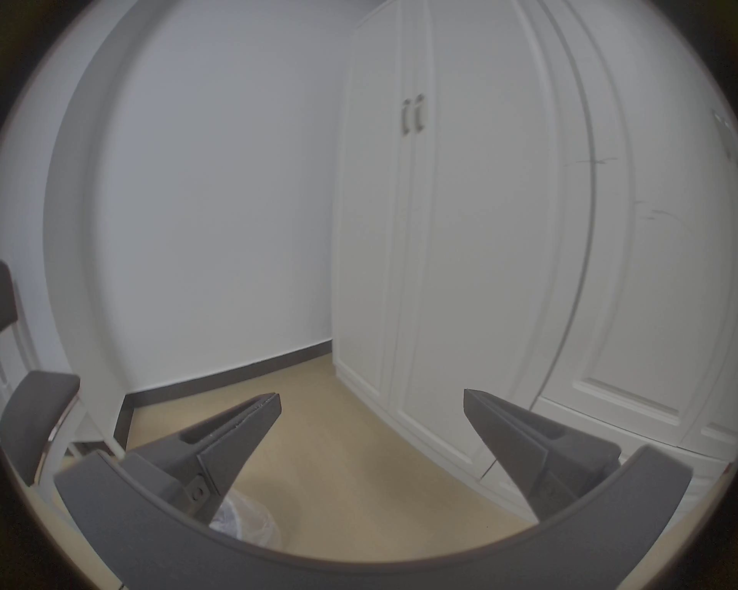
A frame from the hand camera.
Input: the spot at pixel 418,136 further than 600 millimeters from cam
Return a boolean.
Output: false
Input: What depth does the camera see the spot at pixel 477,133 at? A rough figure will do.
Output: 313 millimeters or so.
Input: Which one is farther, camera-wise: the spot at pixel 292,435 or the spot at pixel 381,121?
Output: Farther: the spot at pixel 292,435
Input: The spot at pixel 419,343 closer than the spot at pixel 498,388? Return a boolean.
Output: false
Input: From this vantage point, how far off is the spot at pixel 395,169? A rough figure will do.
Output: 495 millimeters or so.
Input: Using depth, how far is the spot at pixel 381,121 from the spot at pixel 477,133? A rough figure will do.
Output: approx 327 millimeters
